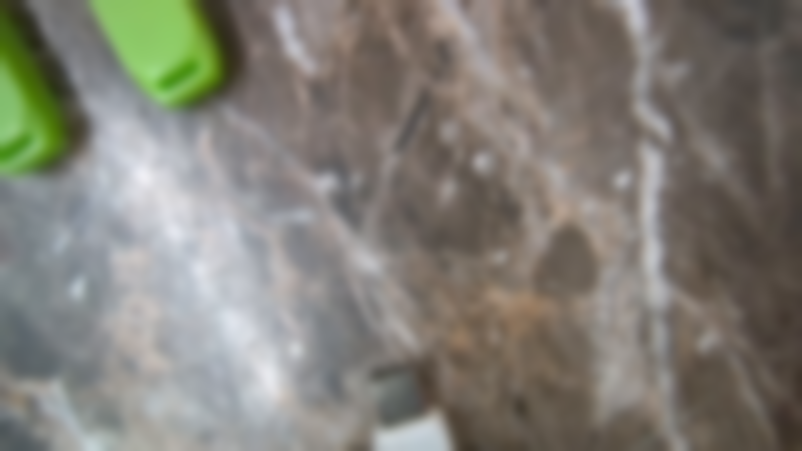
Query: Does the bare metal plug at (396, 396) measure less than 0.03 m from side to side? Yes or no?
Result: yes
